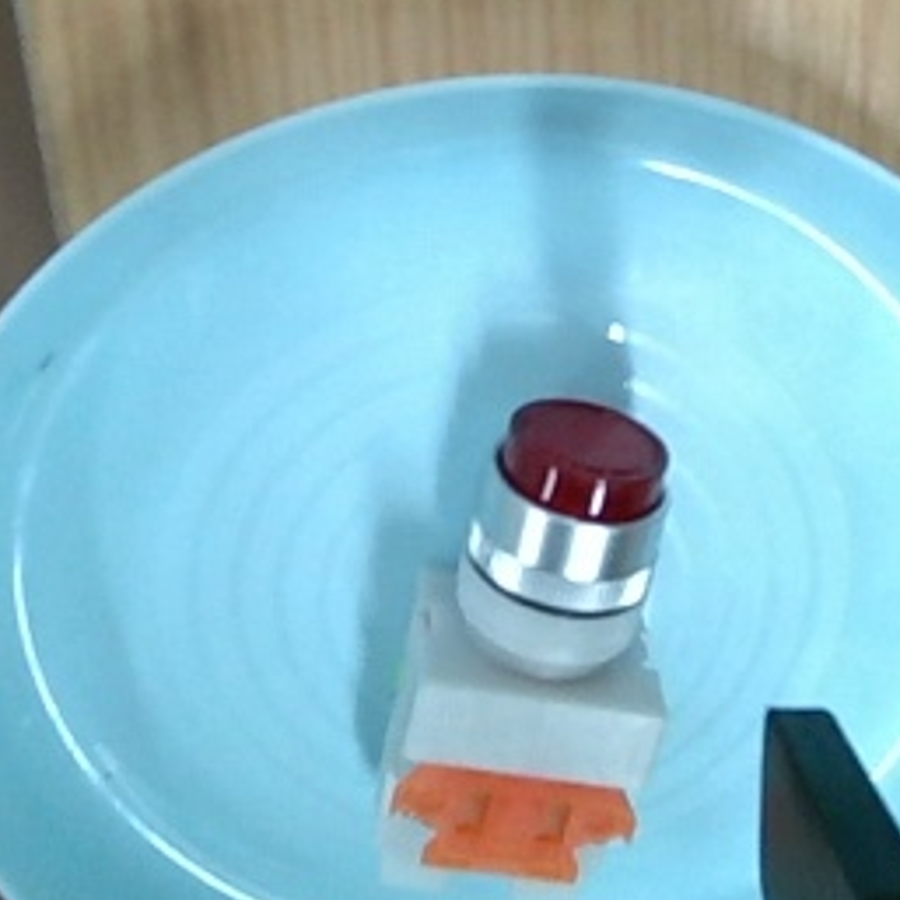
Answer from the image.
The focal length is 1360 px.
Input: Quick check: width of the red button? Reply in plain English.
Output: Roughly 2.3 cm.
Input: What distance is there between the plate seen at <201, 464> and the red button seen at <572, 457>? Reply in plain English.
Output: Somewhere around 6.0 cm.
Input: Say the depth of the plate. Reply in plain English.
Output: Roughly 21.2 cm.
